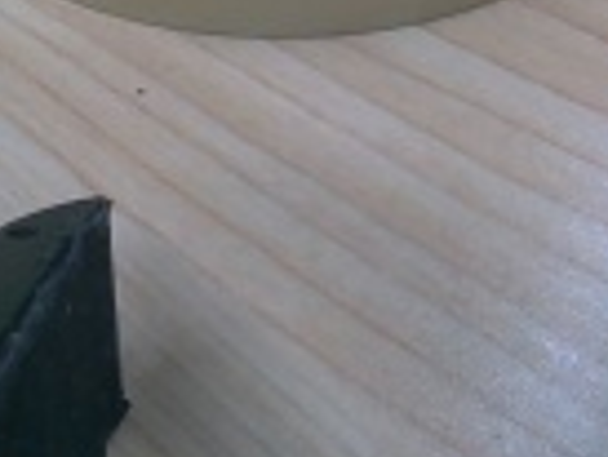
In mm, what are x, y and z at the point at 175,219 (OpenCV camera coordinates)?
(-15, -1, 118)

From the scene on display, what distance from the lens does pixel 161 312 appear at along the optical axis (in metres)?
0.112

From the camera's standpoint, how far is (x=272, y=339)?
110 mm

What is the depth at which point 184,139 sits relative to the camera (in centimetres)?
12.3

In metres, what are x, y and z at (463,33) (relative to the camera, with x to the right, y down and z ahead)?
(0.022, -0.027, 0.130)

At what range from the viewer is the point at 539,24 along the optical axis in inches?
5.11

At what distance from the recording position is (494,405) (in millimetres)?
105

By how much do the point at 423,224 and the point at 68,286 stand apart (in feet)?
0.171

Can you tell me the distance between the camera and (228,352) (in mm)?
109

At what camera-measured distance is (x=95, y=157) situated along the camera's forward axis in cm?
12.2

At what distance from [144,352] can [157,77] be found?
0.038 metres

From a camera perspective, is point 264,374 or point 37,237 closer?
point 37,237

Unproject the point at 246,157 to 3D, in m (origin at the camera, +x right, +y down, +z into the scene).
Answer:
(-0.007, -0.009, 0.121)

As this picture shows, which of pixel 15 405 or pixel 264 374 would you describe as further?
pixel 264 374

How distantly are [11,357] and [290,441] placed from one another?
1.80 inches

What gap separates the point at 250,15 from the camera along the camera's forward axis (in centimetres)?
12.6

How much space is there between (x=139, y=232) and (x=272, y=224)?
0.016 m

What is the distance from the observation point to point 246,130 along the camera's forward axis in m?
0.123

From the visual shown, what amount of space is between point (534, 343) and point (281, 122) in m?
0.042
